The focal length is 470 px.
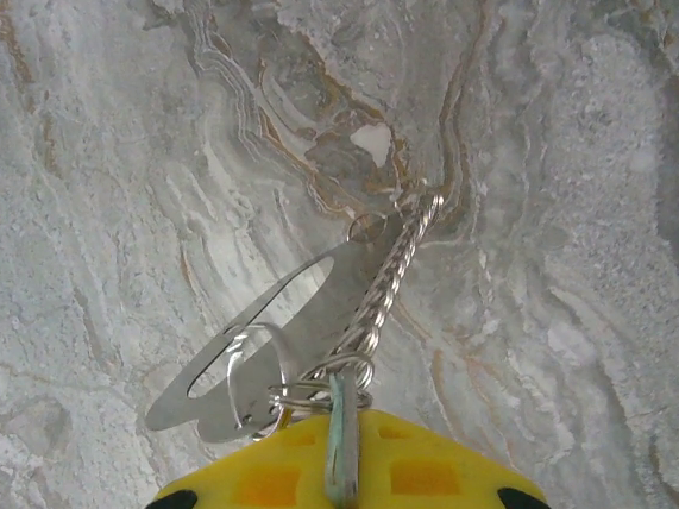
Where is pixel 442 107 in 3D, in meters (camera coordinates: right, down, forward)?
(0.050, -0.072, 0.227)

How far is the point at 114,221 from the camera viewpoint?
236 millimetres

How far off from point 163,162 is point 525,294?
0.189 meters

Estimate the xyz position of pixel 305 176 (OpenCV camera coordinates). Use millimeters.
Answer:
(-17, -38, 230)

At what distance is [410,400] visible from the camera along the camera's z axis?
8.56 inches

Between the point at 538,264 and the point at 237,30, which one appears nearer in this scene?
the point at 538,264

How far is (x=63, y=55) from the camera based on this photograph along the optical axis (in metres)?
0.245

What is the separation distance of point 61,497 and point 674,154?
34.0 cm

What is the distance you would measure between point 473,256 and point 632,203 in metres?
0.078

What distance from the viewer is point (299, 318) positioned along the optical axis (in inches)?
8.83

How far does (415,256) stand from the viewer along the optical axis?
0.222 m

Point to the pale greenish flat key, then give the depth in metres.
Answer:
(340, 434), 0.071 metres

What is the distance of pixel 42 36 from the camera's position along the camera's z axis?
0.809ft

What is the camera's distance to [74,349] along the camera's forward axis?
9.14 inches

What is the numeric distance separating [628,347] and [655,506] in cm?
7.1

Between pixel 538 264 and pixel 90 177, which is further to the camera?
pixel 90 177

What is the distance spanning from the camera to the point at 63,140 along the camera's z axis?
24.1cm
